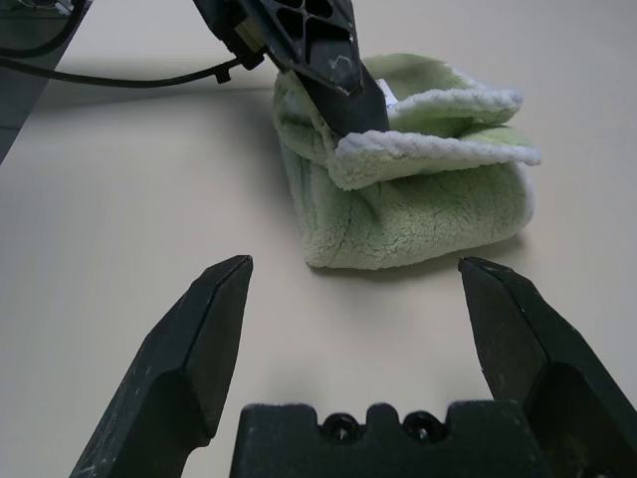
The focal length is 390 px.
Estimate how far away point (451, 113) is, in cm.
20.0
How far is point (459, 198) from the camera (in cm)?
20.4
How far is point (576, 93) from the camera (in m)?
0.385
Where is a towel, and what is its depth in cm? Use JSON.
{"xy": [434, 186], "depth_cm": 20.5}
